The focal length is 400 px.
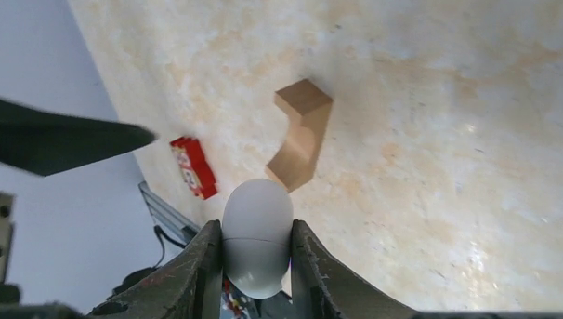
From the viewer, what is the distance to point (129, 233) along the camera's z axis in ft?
2.67

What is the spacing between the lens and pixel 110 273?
0.80m

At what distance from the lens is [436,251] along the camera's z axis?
22.5cm

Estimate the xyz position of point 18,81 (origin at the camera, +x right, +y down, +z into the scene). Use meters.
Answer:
(-0.424, -0.126, 0.632)

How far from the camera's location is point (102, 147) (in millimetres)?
176

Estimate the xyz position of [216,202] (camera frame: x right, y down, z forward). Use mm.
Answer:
(-80, 52, 484)

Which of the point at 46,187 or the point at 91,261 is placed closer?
the point at 46,187

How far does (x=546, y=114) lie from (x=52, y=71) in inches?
28.08

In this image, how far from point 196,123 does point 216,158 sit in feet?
0.14

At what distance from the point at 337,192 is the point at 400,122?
0.09 metres

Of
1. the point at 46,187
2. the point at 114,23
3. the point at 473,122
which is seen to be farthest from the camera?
the point at 46,187

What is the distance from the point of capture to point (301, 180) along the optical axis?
0.28m

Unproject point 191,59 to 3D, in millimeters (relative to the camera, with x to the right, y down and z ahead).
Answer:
(-81, -89, 360)

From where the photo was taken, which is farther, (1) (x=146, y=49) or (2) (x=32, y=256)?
(2) (x=32, y=256)

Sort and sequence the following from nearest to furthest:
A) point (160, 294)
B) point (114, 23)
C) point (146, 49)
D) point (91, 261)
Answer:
point (160, 294) → point (146, 49) → point (114, 23) → point (91, 261)

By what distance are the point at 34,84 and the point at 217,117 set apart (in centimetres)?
45.0

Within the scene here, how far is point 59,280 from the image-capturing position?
740 mm

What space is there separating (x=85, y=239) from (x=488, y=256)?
744mm

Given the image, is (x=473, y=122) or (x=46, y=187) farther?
(x=46, y=187)

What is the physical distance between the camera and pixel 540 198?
0.541 feet

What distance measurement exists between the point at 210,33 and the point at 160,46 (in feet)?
0.38

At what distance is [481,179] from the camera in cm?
18.2

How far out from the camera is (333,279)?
89 mm
